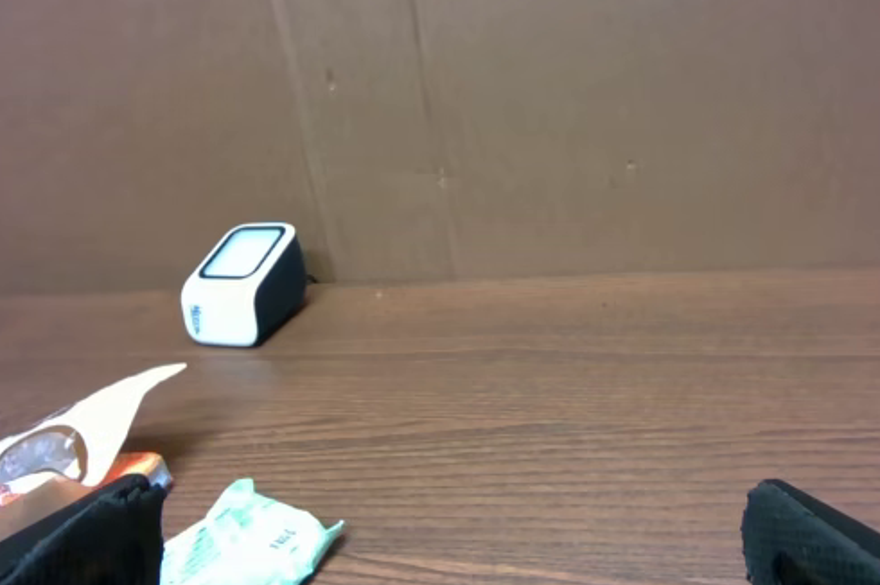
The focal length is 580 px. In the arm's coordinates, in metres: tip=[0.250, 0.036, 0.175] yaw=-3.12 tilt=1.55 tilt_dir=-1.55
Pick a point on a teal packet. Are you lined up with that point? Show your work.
Teal packet: at (243, 557)
Going straight down, the gripper lands: below the image
Gap right in the image ≈ -0.141 m
Gap up in the image ≈ 0.146 m
Image right, in the arm's axes = (cos(yaw), sin(yaw)) = (cos(-3.12), sin(-3.12)) = (-1.000, -0.022)
Image up, in the arm's axes = (-sin(yaw), cos(yaw)) = (0.022, -1.000)
Move = gap right × image right + gap up × image up = -0.141 × (-1.000, -0.022) + 0.146 × (0.022, -1.000) = (0.144, -0.143) m
Goal = tip + move = (0.250, 0.036) + (0.144, -0.143) = (0.394, -0.107) m
Length of the move = √(0.144² + (-0.143)²) = 0.203 m
Lined up (within 0.02 m)? 0.203 ≥ 0.02, so no
